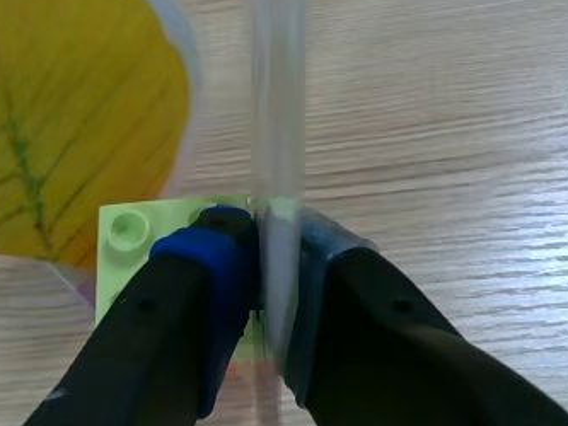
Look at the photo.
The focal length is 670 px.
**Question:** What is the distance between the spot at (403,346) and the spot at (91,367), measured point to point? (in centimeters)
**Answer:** 3.9 centimeters

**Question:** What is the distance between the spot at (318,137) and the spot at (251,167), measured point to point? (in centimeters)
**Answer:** 2.2 centimeters

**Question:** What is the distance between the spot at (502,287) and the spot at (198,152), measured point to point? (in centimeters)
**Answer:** 9.4 centimeters

